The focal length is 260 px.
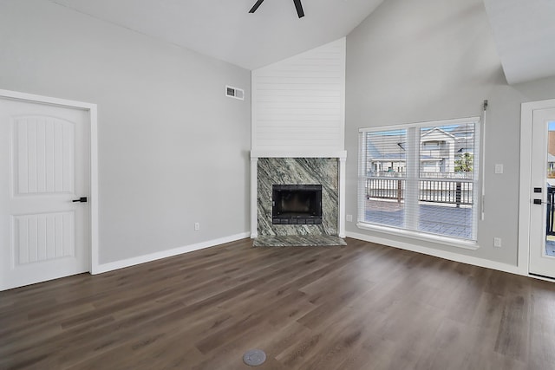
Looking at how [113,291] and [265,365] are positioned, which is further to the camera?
[113,291]

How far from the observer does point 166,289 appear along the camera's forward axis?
9.82ft

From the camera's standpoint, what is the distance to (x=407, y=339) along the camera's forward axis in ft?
6.94

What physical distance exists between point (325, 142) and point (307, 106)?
0.80m

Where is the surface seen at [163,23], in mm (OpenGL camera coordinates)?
(-1575, 2228, -3645)

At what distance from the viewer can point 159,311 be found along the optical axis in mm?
2533

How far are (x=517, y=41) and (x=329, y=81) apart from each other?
10.0 feet

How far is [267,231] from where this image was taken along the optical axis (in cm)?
522

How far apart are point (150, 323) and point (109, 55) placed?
131 inches

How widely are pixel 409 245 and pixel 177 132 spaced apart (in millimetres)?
4249

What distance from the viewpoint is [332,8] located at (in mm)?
4227

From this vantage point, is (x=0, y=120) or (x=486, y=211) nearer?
(x=0, y=120)

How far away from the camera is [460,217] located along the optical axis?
4020mm

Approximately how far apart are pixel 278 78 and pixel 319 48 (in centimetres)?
97

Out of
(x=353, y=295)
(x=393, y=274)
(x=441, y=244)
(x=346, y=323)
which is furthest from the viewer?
(x=441, y=244)

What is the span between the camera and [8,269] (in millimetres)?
2957

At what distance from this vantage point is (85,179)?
3.45 meters

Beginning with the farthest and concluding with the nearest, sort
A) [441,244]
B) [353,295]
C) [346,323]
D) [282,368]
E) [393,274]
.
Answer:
[441,244]
[393,274]
[353,295]
[346,323]
[282,368]

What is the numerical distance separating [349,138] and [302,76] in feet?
4.99

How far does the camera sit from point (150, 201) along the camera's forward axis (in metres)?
3.90

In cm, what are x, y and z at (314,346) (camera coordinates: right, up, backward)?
(28, -124, -203)

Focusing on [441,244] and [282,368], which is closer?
[282,368]

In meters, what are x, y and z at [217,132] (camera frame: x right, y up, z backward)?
(-1.08, 0.95, -4.72)
